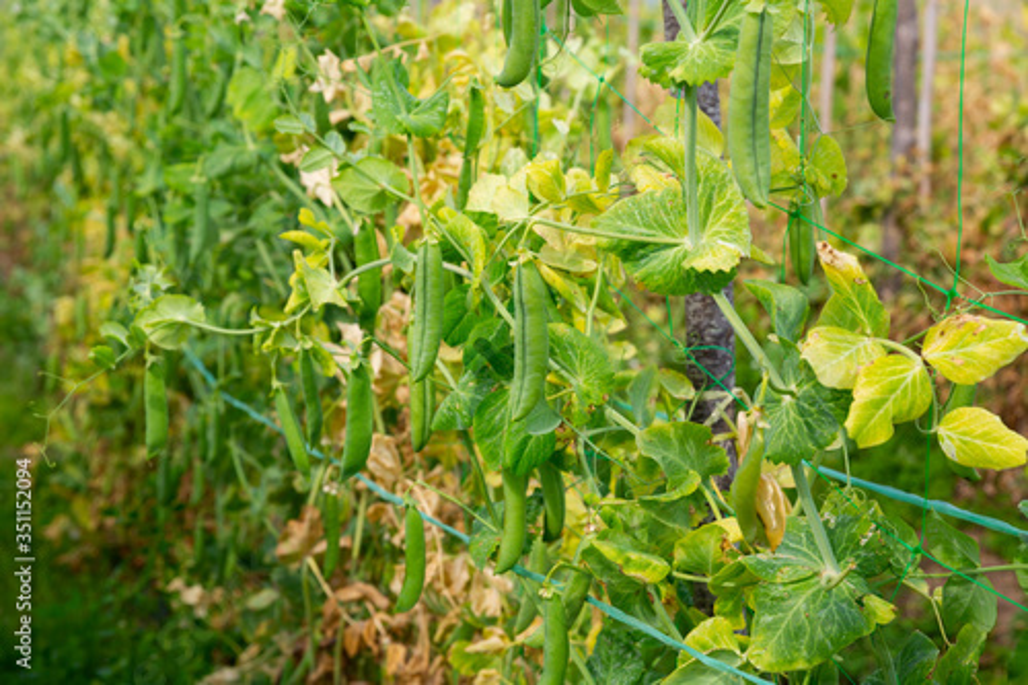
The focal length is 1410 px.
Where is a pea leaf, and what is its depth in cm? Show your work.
Pixel: (671, 239)
Endpoints: (603, 247), (747, 217)
Span in pixels = √((747 - 603)² + (247 - 217)²) = 147 px
Physical span ≈ 7.1 cm
Depth = focal length × physical span / span in pixels = 1410 × 7.1 / 147 = 68.1 cm
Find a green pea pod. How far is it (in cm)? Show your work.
Pixel: (529, 340)
Endpoints: (525, 416), (531, 264)
Span in pixels = √((531 - 525)² + (416 - 264)²) = 152 px
Physical span ≈ 7.3 cm
Depth = focal length × physical span / span in pixels = 1410 × 7.3 / 152 = 67.7 cm
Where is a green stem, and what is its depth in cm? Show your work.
Pixel: (691, 167)
Endpoints: (689, 87), (693, 247)
Span in pixels = √((693 - 689)² + (247 - 87)²) = 160 px
Physical span ≈ 7.5 cm
Depth = focal length × physical span / span in pixels = 1410 × 7.5 / 160 = 66.1 cm
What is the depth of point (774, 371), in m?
0.67
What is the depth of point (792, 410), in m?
0.67
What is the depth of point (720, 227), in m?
0.68
